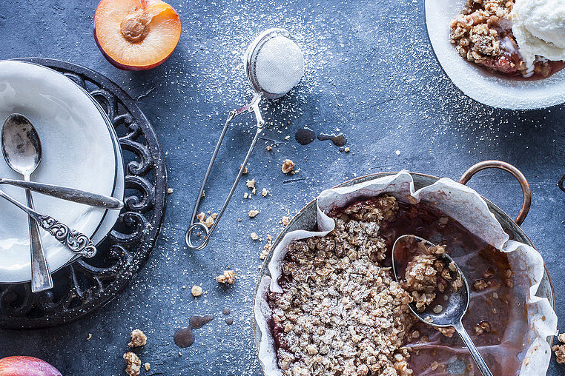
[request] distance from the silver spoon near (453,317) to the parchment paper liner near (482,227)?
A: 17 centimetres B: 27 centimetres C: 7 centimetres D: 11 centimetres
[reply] C
